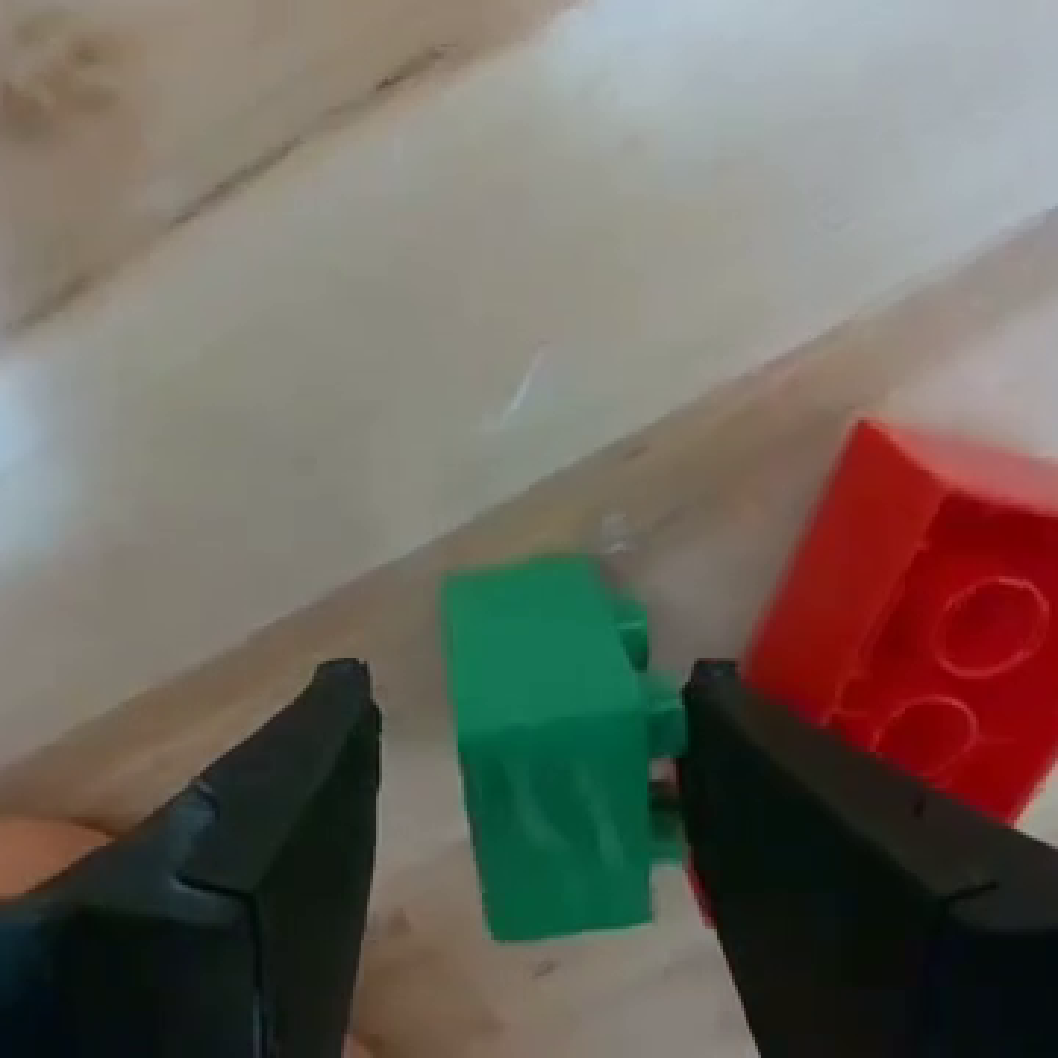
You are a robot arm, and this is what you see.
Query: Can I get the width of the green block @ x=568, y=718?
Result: 22 mm
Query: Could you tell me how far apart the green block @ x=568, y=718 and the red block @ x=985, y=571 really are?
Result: 48 mm
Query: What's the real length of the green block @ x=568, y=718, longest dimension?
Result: 43 mm
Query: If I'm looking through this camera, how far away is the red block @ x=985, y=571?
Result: 99 mm
